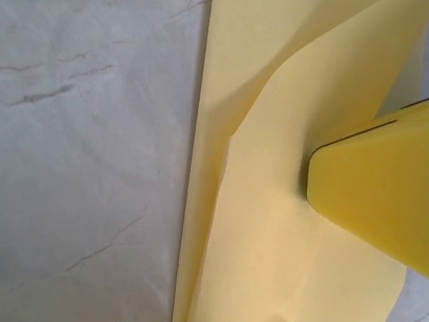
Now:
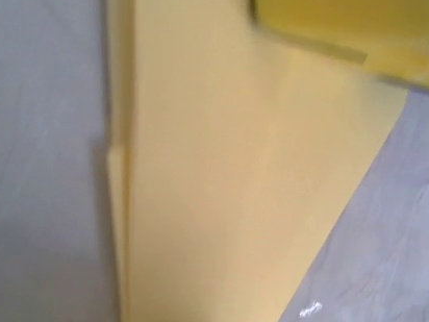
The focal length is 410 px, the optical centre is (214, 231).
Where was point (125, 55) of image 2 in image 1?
[196, 280]
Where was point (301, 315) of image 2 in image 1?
out of view
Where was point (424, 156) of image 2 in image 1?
[412, 302]
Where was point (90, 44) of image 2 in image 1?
[173, 278]
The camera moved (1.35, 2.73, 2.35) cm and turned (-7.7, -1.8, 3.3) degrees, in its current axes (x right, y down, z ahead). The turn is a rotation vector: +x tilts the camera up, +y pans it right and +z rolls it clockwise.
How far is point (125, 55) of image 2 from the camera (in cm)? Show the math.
Match in image 1: (196, 280)
Lens distortion: small
Corrected for the turn = (196, 280) rotated by (7.7, 1.8, -3.3) degrees = (210, 225)
Disparity in y = 225 - 55 = 170 px
Pixels from centre = 225 - 231 = -6 px
Depth = (focal length · move down - pixels from centre · move ahead) / disparity = (410 · 2.73 - (-6) · 2.35) / 170 = (1119.3 - (-14.1)) / 170 = 1133.4 / 170 = 6.7 cm
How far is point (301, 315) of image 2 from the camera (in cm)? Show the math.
Match in image 1: out of view, so can't triangulate
Estimated depth ≈ 11.4 cm
